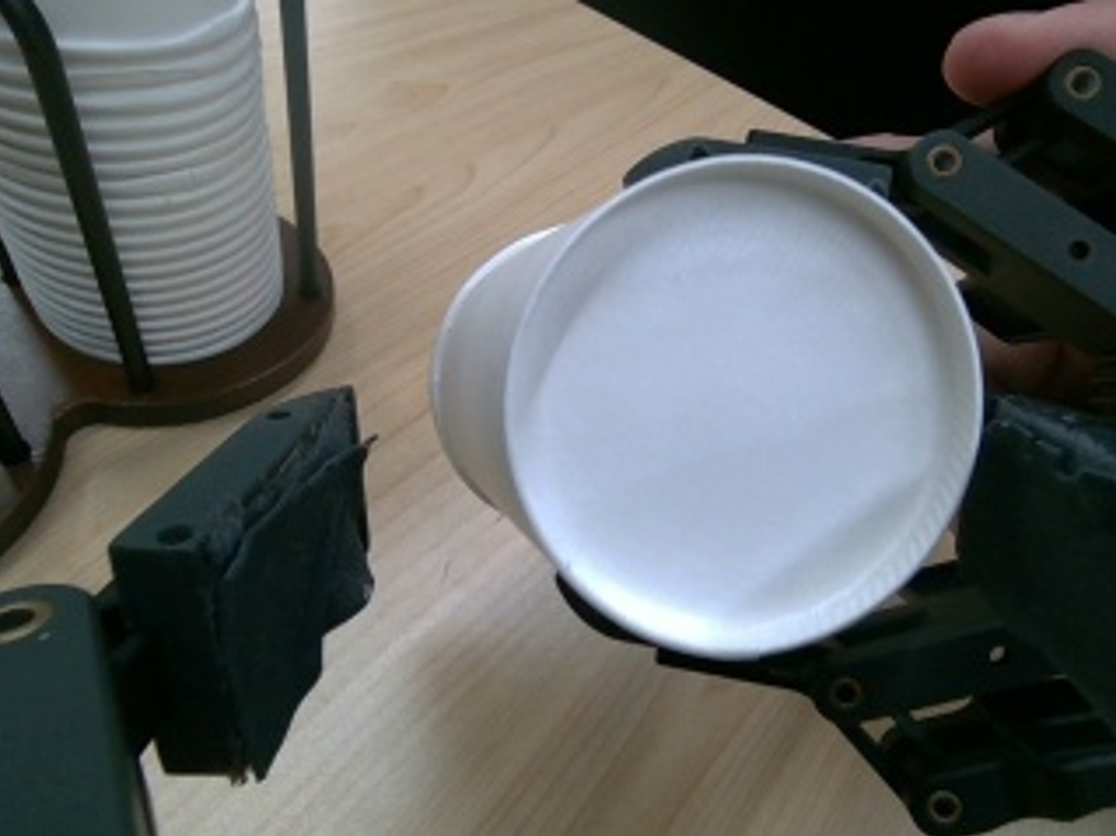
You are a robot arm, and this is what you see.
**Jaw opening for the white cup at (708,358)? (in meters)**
0.050 m

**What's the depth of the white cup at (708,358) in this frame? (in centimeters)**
7.9 cm

